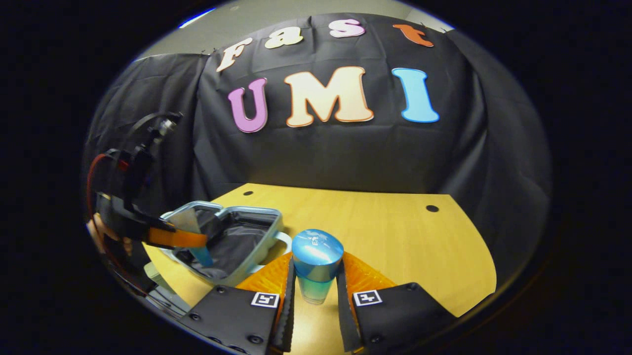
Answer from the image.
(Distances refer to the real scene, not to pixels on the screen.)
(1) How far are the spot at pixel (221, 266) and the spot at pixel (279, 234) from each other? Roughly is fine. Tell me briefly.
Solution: I get 8 in.
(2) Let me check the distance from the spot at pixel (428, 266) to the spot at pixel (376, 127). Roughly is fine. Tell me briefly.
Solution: Around 24 in, point to point.
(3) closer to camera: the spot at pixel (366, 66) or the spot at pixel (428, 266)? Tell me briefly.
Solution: The spot at pixel (428, 266).
